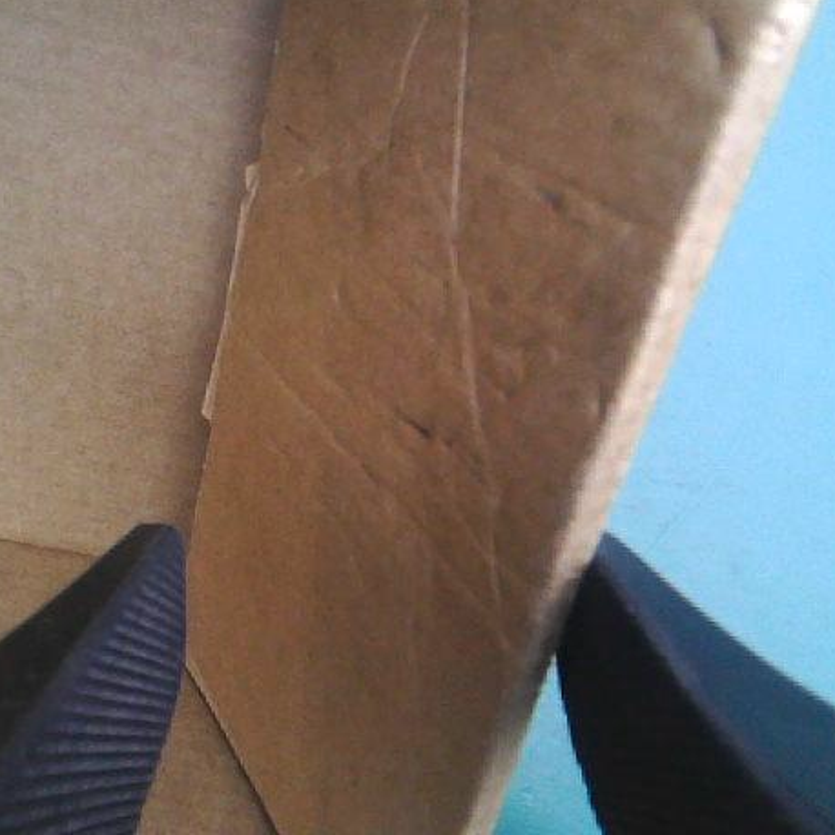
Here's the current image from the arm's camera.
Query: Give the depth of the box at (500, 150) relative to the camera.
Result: 0.119 meters
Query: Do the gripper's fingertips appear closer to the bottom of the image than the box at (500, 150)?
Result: yes
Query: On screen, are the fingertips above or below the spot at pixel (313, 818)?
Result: above
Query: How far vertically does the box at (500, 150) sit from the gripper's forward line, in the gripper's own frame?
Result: 0.057 meters up
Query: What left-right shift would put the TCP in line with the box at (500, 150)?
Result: 0.017 meters to the right
